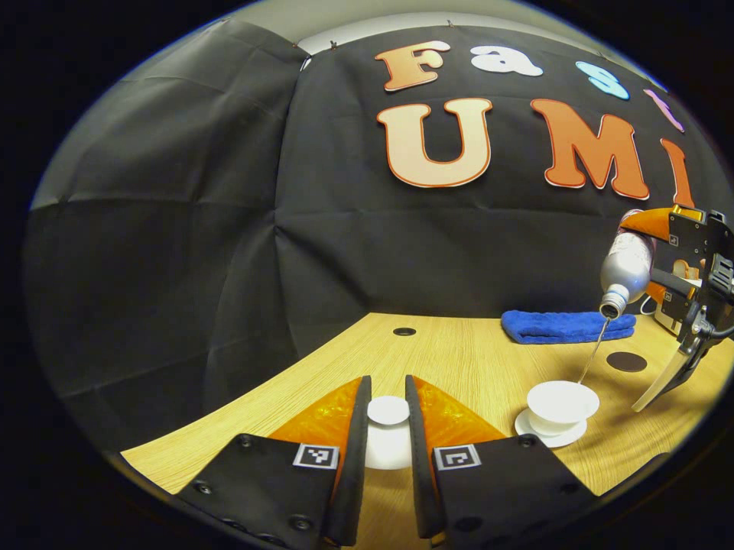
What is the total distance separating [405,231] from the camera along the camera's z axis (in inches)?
25.19

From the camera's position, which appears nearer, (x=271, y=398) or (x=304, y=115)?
(x=271, y=398)

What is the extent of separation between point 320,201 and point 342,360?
0.51 m

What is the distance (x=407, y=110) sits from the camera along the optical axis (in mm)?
568

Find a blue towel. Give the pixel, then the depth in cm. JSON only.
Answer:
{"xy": [567, 325], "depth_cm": 41.7}

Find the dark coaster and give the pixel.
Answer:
[626, 360]

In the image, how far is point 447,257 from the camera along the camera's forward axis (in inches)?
24.11

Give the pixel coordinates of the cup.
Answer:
(561, 402)

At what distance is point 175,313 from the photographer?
39.9cm

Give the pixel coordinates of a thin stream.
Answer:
(592, 348)

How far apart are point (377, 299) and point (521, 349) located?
1.399ft

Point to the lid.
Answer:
(388, 439)

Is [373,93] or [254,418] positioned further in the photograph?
[373,93]

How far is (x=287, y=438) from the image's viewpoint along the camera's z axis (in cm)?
7.4

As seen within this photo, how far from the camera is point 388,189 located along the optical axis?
63.5 centimetres

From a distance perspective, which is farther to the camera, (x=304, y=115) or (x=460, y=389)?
(x=304, y=115)

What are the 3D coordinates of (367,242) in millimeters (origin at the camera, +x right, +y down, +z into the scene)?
(0, -103, 681)

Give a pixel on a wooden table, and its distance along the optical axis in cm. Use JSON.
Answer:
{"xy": [459, 359], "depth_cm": 40.4}

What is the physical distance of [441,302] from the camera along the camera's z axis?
0.65 meters

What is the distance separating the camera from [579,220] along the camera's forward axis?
44.2 cm

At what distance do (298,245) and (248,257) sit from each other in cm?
16.0

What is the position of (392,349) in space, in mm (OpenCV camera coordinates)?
(50, 170, 469)

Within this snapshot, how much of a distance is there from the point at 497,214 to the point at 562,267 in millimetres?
244
